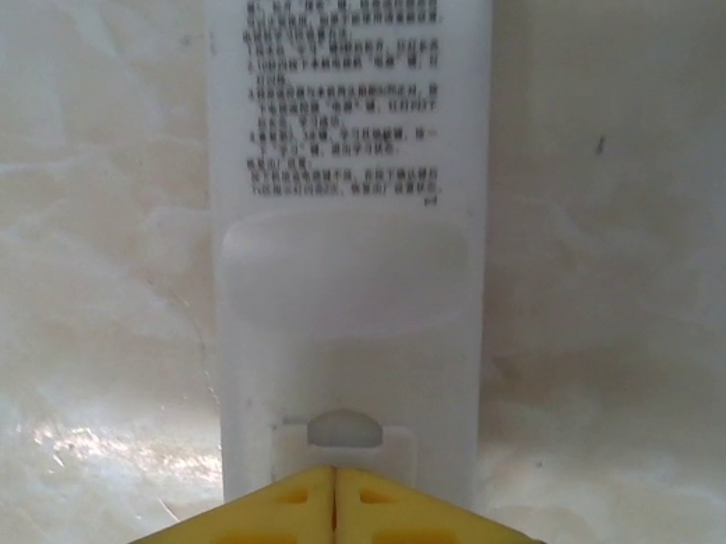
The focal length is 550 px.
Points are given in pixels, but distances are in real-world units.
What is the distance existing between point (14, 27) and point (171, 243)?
5.2 cm

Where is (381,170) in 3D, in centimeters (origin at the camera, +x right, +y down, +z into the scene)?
(0.3, -1.6, 9.0)

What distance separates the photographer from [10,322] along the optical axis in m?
0.11

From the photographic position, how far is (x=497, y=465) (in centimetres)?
11.7

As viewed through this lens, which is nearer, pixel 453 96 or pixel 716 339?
pixel 453 96

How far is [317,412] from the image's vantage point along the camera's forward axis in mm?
94

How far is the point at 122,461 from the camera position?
0.12 m

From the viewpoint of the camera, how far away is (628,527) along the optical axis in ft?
0.39

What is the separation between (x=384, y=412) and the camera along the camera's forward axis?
0.310 ft

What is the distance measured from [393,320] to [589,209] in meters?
0.05

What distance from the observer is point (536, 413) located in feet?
0.38

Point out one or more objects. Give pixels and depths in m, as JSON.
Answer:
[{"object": "frosted battery cover", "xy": [345, 281], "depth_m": 0.093}]

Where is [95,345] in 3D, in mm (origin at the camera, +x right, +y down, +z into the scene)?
(-58, 16, 115)

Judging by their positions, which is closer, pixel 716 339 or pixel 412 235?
pixel 412 235

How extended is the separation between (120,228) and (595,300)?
3.84 inches

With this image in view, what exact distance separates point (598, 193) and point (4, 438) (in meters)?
0.14

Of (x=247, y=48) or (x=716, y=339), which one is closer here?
(x=247, y=48)

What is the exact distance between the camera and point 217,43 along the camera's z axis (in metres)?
0.09
